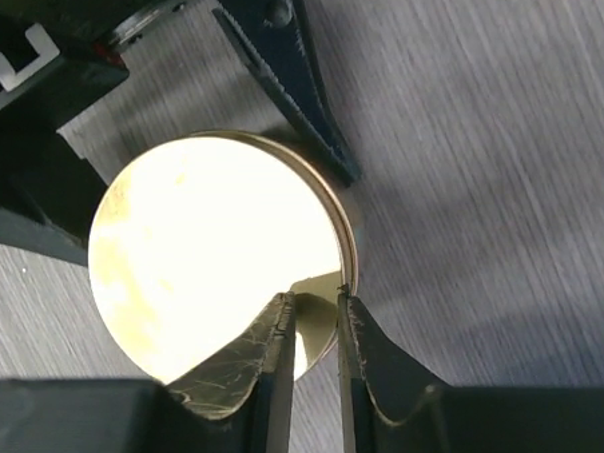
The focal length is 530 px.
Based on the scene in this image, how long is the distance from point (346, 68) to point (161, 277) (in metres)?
0.11

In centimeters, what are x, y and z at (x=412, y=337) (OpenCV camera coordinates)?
(4.5, 4.6, 21.2)

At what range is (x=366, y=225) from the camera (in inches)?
8.27

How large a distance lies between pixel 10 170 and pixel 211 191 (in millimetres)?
67

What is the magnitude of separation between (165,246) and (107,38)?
78 millimetres

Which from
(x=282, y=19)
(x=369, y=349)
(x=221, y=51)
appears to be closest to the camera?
(x=369, y=349)

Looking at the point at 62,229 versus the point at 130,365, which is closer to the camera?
the point at 62,229

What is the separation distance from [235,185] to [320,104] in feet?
0.13

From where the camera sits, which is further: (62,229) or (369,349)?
(62,229)

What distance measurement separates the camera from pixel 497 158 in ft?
0.64

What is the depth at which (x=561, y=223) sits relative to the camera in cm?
19.2

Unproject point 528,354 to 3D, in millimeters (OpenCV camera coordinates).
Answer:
(90, 51, 201)

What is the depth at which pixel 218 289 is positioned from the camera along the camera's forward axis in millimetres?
155

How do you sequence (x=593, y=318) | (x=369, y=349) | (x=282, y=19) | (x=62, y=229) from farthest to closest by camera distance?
1. (x=593, y=318)
2. (x=62, y=229)
3. (x=282, y=19)
4. (x=369, y=349)

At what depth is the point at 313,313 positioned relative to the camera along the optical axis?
15.0cm

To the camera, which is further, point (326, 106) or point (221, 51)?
point (221, 51)

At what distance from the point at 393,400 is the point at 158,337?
106 mm

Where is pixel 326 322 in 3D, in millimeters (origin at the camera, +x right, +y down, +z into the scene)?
(7, 28, 150)

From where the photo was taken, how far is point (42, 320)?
256 millimetres

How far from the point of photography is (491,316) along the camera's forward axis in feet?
0.67

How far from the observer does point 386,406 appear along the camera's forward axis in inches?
2.75

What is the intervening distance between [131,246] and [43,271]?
11.7 cm

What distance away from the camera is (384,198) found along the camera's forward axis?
0.678 feet
